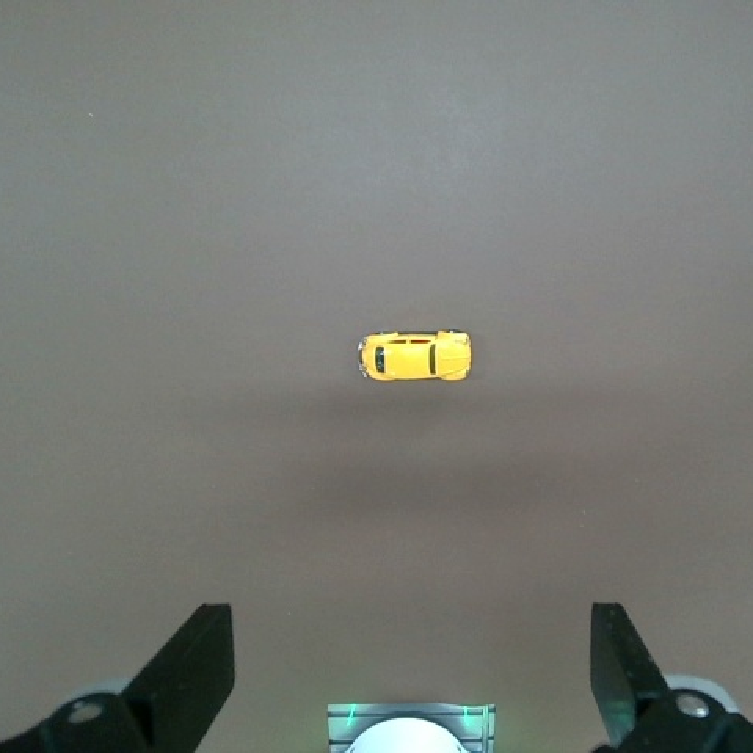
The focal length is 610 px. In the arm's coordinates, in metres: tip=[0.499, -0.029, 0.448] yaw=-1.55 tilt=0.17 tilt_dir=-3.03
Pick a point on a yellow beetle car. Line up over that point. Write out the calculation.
Yellow beetle car: pixel (389, 356)
Where the gripper would land: (434, 329)
Gap right in the picture ≈ -0.042 m
Gap up in the picture ≈ -0.019 m
Picture right, in the arm's axes = (cos(yaw), sin(yaw)) = (cos(-1.55), sin(-1.55)) = (0.021, -1.000)
Picture up, in the arm's axes = (-sin(yaw), cos(yaw)) = (1.000, 0.021)
Move = gap right × picture right + gap up × picture up = -0.042 × (0.021, -1.000) + (-0.019) × (1.000, 0.021) = (-0.020, 0.042) m
New position = tip + move = (0.499, -0.029) + (-0.020, 0.042) = (0.479, 0.013) m
Length of the move = √((-0.020)² + 0.042²) = 0.047 m
Lined up before the move (within 0.02 m)? 0.047 ≥ 0.02, so no
